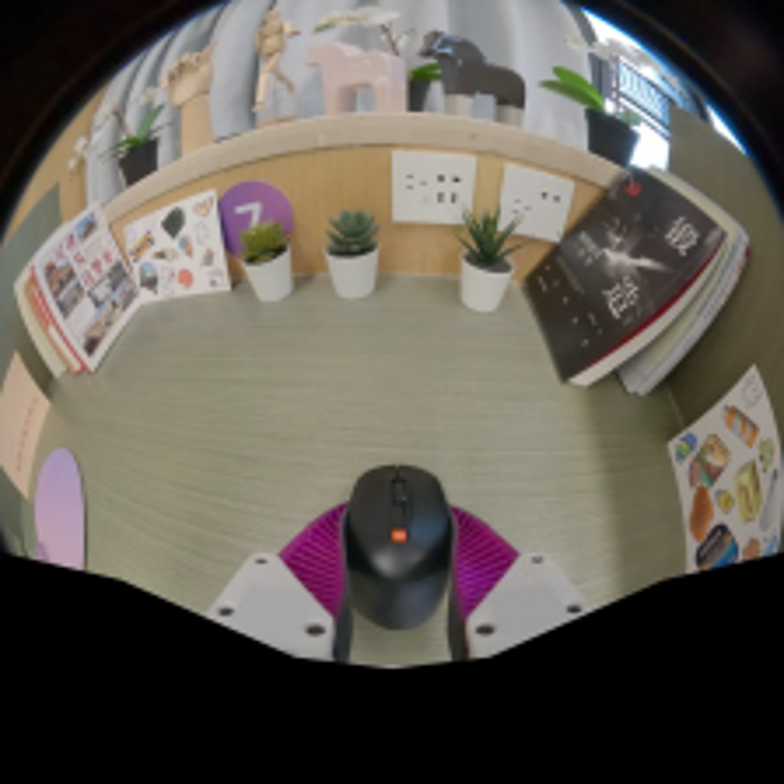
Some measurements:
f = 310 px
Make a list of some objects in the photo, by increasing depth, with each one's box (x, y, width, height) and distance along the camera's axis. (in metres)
- white wall socket: [500, 164, 74, 78], 0.268 m
- white wall socket: [392, 150, 84, 74], 0.274 m
- purple round disc: [220, 182, 74, 74], 0.293 m
- small potted succulent: [326, 210, 52, 88], 0.302 m
- small potted succulent: [242, 220, 52, 81], 0.304 m
- small potted succulent: [458, 206, 64, 106], 0.308 m
- sticker sheet: [126, 192, 105, 109], 0.321 m

